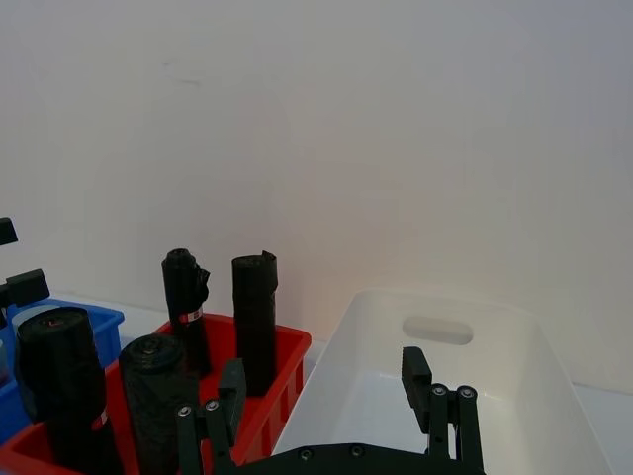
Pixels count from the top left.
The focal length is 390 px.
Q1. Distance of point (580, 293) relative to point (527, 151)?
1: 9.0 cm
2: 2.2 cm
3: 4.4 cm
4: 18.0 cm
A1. 4

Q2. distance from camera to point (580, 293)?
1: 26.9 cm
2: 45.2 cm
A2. 2

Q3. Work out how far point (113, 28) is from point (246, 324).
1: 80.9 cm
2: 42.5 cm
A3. 2

